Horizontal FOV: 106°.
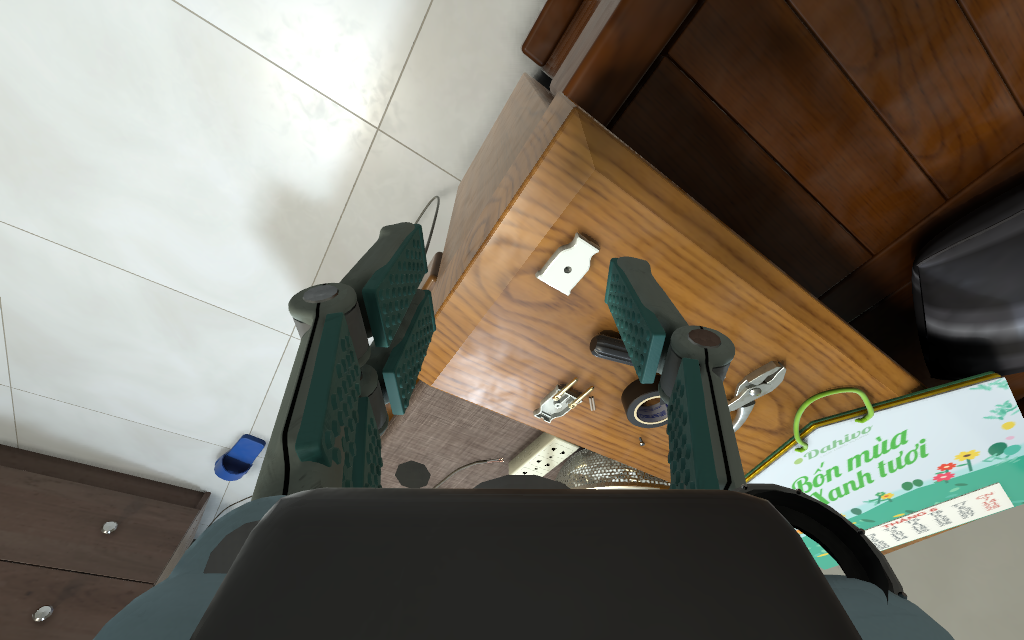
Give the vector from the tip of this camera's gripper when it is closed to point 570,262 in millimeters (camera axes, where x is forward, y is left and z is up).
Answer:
(132, -38, 33)

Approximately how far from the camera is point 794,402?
1.223 ft

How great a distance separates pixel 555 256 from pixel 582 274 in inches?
0.95

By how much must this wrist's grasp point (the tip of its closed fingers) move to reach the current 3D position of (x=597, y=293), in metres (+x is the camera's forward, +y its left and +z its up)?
(0.156, -0.062, 0.013)

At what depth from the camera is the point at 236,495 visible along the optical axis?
141.0 cm

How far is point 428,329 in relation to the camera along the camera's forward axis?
0.144 m

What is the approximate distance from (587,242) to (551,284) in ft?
0.127

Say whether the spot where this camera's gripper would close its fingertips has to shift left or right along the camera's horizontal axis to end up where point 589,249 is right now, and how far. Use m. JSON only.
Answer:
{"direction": "right", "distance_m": 0.050}

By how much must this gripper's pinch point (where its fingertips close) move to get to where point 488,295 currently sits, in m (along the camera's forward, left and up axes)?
(0.156, 0.020, 0.012)

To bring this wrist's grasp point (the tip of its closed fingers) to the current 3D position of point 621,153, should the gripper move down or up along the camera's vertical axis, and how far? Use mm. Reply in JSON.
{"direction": "up", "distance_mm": 95}

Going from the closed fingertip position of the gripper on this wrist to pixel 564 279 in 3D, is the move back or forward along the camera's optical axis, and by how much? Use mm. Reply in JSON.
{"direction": "forward", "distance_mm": 140}

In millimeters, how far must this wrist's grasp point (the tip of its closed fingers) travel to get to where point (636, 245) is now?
164

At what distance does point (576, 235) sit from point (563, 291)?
1.66 inches

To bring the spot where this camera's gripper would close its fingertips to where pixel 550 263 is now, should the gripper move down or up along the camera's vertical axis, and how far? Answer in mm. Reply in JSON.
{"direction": "up", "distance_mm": 32}

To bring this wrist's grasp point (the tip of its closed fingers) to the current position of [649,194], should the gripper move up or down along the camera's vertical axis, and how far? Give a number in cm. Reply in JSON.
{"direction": "up", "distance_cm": 7.4}

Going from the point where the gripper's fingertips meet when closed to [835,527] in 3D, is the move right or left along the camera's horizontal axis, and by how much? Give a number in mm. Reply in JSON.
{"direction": "right", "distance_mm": 35}

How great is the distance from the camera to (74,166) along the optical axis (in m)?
0.723

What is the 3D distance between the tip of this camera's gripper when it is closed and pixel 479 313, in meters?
0.167

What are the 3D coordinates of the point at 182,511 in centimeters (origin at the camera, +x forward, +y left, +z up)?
(129.5, 110.3, -64.1)

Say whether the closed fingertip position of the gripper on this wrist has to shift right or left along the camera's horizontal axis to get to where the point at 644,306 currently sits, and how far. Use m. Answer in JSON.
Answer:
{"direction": "right", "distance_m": 0.036}
